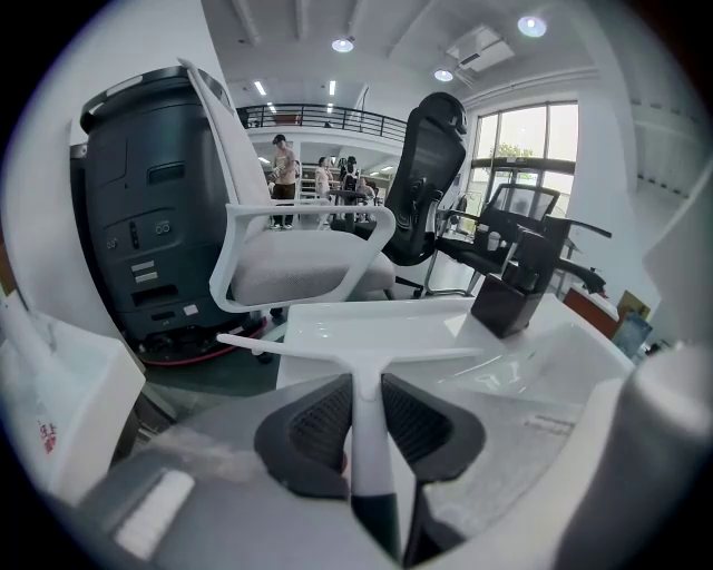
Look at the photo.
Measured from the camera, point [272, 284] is 34.6 centimeters away.
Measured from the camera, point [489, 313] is 19.4 centimeters away.
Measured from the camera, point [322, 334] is 16.2 centimeters away.
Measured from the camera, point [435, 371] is 14.3 centimeters away.
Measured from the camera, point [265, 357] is 59.2 centimeters away.
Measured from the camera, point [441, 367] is 14.6 centimeters away.
